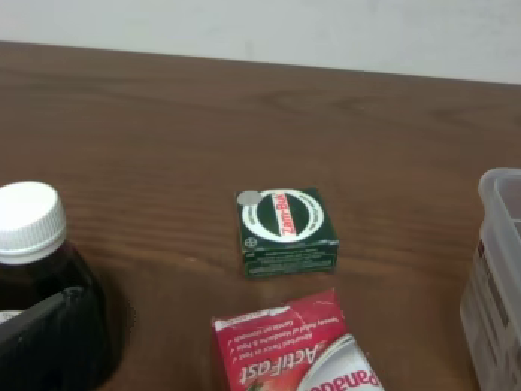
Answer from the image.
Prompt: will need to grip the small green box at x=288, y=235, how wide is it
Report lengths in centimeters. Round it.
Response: 6 centimeters

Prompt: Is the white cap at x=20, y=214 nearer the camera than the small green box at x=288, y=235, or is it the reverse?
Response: the white cap

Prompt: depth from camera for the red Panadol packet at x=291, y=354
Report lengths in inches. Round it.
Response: 9 inches

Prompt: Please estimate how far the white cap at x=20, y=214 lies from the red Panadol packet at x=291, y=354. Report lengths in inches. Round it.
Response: 5 inches

